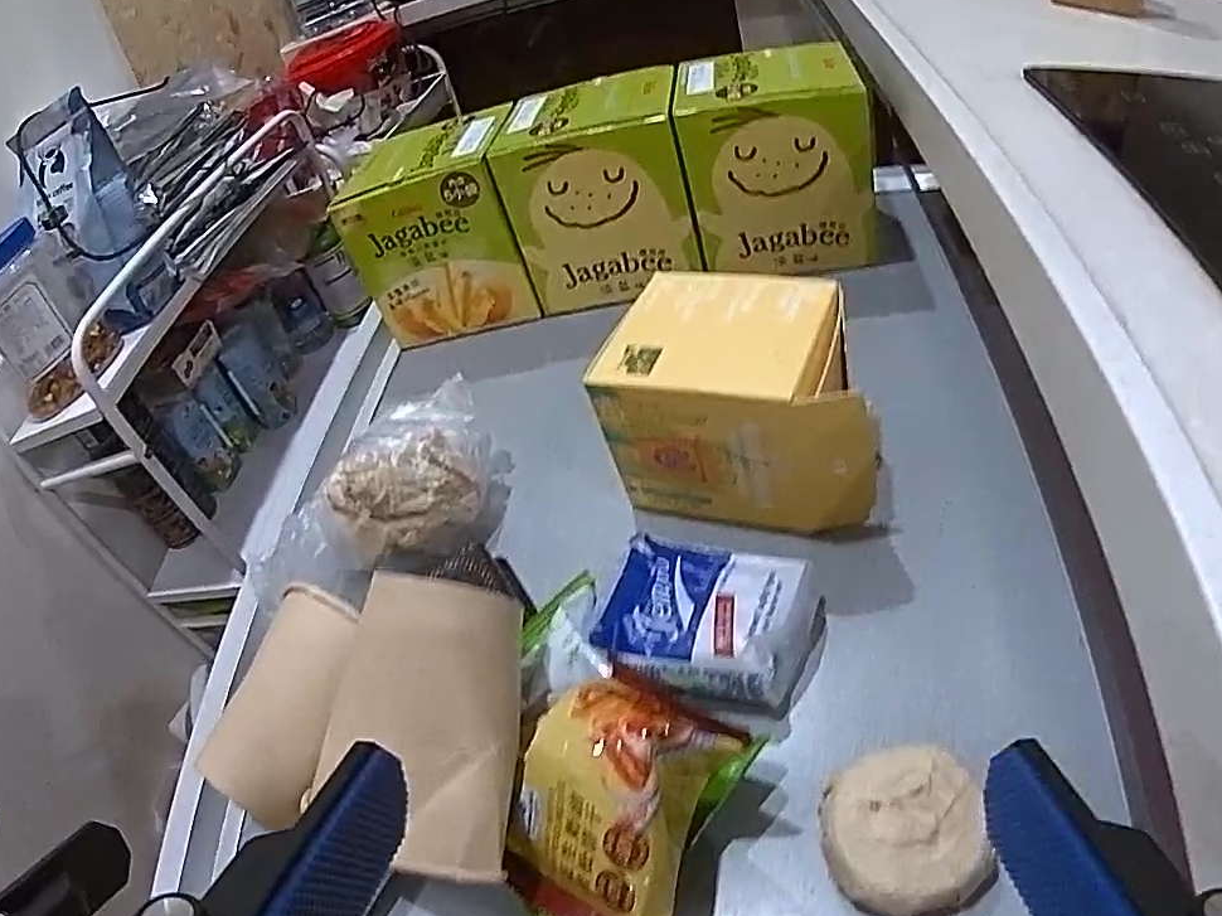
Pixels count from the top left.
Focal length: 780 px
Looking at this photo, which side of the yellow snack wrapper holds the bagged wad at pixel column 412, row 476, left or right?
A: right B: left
B
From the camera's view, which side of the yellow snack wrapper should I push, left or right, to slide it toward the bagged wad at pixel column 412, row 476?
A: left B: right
B
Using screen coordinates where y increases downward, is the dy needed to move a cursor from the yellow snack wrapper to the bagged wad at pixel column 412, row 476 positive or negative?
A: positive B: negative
B
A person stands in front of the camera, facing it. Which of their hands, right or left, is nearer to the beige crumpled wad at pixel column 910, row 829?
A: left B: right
A
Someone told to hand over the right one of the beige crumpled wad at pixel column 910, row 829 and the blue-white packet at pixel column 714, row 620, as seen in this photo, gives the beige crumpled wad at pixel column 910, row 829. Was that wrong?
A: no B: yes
A
